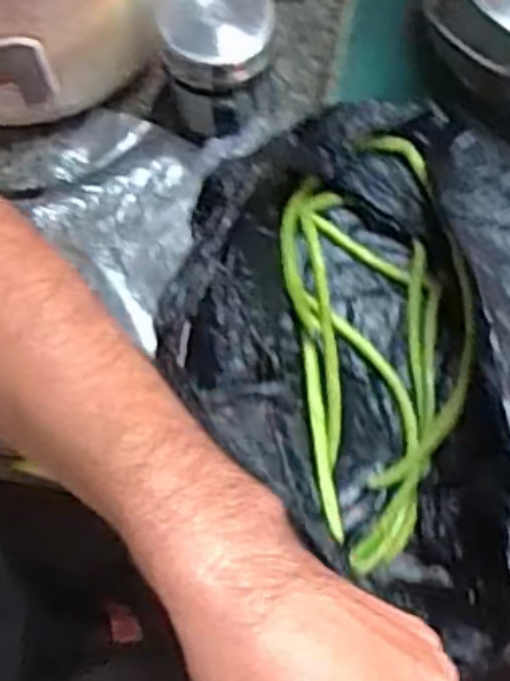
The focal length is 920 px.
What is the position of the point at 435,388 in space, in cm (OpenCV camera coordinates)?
(12.6, 3.3, 65.2)

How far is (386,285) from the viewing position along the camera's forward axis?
0.69 meters

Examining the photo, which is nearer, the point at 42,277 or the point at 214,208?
the point at 42,277

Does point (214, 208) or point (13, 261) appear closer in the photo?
point (13, 261)

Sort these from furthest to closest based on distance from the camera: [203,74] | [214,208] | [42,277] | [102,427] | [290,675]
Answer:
[203,74] → [214,208] → [42,277] → [102,427] → [290,675]

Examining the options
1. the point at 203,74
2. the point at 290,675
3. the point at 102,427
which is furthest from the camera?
the point at 203,74

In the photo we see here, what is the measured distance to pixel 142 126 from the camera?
73.3 centimetres

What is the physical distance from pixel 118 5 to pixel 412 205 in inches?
10.22

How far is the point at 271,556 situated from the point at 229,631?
0.100 ft

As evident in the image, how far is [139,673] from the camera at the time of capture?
1.43m

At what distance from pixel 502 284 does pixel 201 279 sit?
19.0 centimetres

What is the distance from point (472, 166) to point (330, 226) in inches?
4.65

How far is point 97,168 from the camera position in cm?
73.4

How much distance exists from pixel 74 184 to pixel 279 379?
263 mm

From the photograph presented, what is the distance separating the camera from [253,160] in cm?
58.7

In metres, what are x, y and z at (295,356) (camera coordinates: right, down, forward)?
(0.028, 0.011, 0.657)

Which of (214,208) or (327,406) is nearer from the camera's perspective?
(214,208)

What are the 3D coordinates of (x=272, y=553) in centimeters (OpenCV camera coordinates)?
(0.6, 7.5, 33.1)

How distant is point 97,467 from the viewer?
0.35 metres

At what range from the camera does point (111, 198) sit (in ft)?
2.41

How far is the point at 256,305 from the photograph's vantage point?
628mm

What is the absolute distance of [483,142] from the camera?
0.65 meters

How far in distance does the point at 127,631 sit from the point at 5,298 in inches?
45.71
